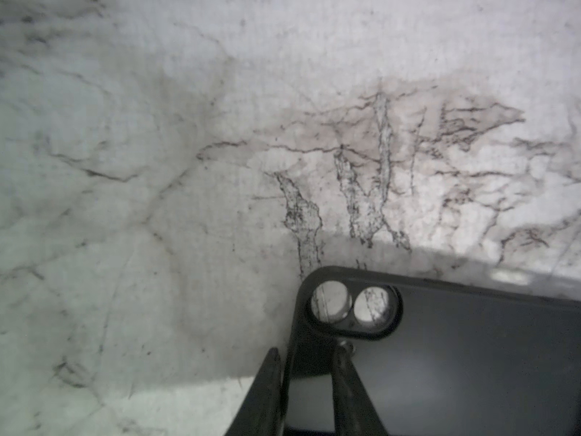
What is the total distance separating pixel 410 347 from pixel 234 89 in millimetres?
118

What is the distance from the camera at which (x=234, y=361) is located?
0.096 metres

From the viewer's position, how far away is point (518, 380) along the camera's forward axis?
0.334 ft

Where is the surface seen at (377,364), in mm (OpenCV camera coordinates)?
(36, 56, 97)

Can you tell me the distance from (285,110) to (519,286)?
124mm

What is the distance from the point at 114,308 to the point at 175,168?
53 mm

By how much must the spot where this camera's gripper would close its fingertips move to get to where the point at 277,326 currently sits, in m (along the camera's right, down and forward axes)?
(-0.010, -0.013, 0.004)

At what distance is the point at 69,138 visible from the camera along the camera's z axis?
89mm

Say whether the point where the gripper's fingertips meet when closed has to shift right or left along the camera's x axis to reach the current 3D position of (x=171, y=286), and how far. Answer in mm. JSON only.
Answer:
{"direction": "left", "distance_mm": 49}

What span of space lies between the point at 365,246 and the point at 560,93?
0.107 metres

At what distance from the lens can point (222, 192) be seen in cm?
9.3

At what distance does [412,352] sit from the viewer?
9.7 cm

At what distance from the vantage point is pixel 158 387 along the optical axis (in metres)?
0.095

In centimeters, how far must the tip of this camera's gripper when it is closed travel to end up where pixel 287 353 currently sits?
0.7

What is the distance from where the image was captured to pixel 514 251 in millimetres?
102

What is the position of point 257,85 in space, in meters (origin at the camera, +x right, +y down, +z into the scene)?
(-0.012, -0.046, 0.092)

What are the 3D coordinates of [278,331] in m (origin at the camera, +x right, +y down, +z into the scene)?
(-0.004, 0.043, 0.097)

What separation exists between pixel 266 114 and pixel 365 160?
4.1cm

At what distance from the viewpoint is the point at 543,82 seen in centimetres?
9.9

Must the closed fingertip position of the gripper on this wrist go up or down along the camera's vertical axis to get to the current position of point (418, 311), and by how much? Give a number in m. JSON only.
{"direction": "up", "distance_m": 0.017}

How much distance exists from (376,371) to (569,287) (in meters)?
0.099

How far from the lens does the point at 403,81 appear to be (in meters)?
0.096
